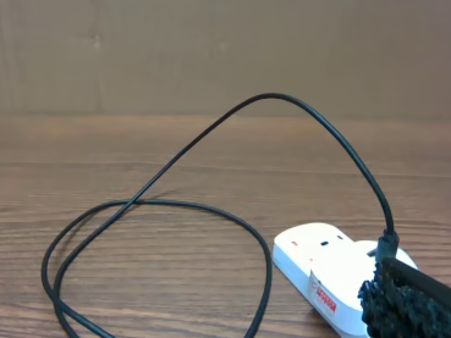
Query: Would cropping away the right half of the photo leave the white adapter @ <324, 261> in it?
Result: No
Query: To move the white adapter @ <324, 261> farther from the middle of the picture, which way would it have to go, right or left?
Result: Right
